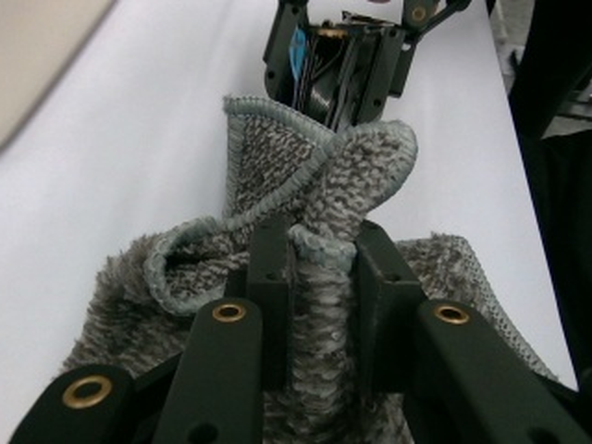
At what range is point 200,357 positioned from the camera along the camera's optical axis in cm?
5.9

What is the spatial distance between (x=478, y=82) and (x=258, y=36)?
166 millimetres

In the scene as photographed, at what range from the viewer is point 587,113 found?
1.23m

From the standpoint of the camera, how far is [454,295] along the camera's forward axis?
0.348ft

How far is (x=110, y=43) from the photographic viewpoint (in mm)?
282

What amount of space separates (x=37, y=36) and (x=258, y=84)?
134 mm

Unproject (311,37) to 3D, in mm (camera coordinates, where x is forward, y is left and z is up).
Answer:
(177, -7, 81)

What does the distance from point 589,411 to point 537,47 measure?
1.602 ft

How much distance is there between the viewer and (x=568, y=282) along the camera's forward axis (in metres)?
0.29

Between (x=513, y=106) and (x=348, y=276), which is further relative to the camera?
(x=513, y=106)

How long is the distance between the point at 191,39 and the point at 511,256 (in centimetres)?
25.8

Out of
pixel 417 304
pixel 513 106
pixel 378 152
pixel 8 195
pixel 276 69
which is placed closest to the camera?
pixel 417 304

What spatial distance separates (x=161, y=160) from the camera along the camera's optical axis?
23.6 cm

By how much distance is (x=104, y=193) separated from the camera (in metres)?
0.22

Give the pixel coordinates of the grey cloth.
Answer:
(295, 185)

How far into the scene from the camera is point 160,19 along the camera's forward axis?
0.30m

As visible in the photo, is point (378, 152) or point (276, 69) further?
point (276, 69)

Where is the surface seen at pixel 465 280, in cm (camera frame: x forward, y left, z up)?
(10.6, -4.4, -1.5)
